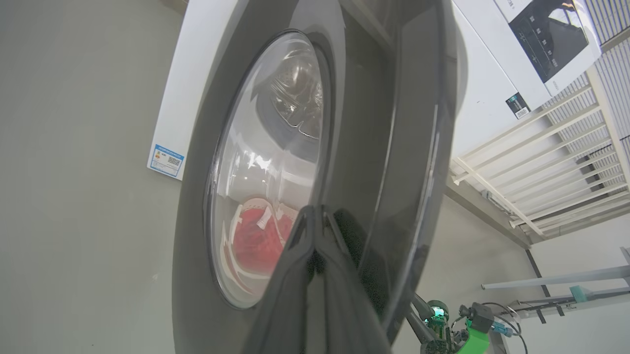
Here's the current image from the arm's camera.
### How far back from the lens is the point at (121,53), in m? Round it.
Roughly 0.83 metres from the viewpoint.

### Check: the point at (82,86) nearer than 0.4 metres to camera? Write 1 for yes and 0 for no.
0

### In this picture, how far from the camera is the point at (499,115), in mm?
Maybe 468 millimetres.

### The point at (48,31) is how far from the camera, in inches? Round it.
28 inches or so.

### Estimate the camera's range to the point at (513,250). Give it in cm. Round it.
193 centimetres or so.

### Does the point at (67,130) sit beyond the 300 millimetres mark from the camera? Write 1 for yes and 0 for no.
1

